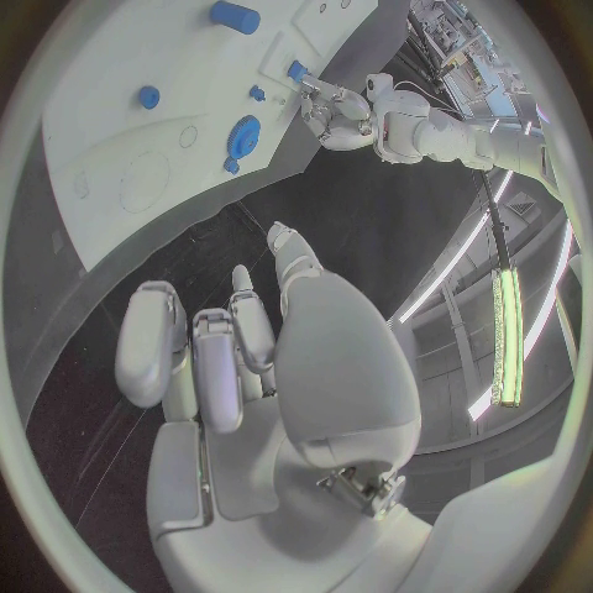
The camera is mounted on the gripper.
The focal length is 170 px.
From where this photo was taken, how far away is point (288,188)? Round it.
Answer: Approx. 85 cm
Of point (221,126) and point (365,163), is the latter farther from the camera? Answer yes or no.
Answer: Yes
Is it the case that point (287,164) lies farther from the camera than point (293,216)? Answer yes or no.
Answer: No
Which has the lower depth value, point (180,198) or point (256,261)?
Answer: Point (180,198)
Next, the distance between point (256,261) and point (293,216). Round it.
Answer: Approx. 30 cm
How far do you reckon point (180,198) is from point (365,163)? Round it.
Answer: Approx. 86 cm
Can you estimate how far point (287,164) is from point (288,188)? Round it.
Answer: Approx. 37 cm
